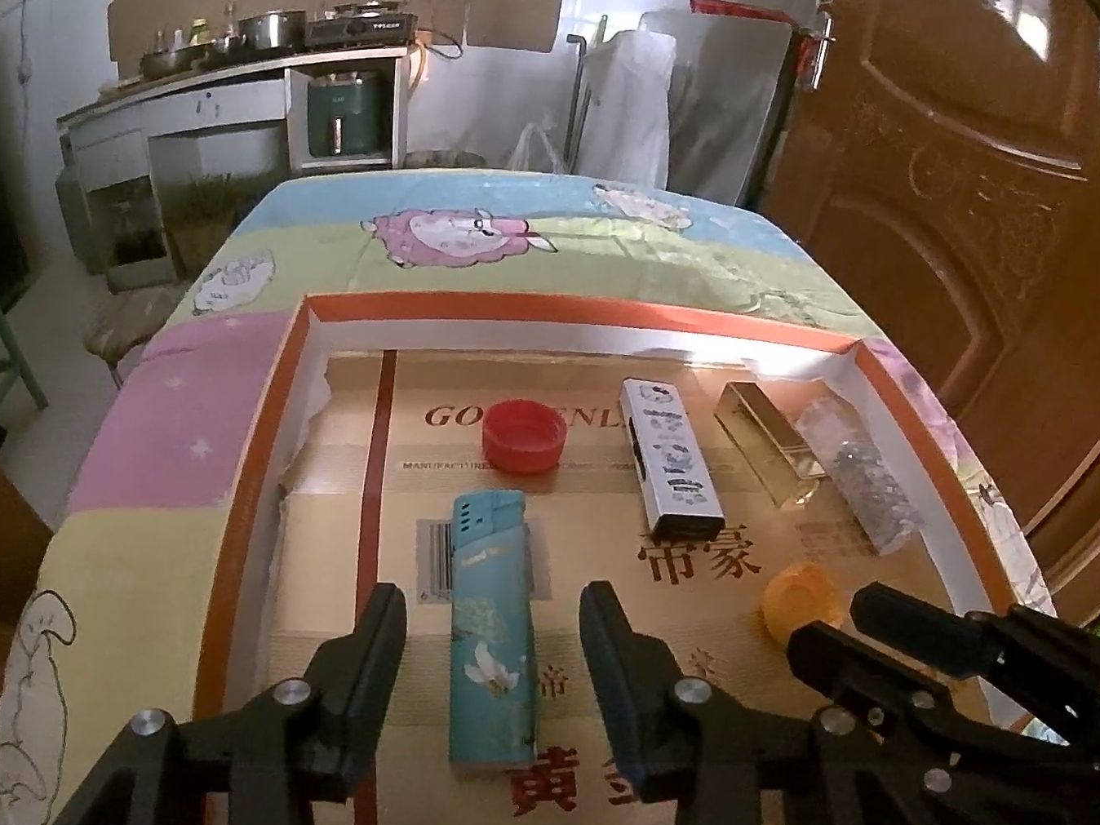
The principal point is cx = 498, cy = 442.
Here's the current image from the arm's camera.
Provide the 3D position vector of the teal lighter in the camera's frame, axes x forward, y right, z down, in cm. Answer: (11.9, 0.0, 5.5)
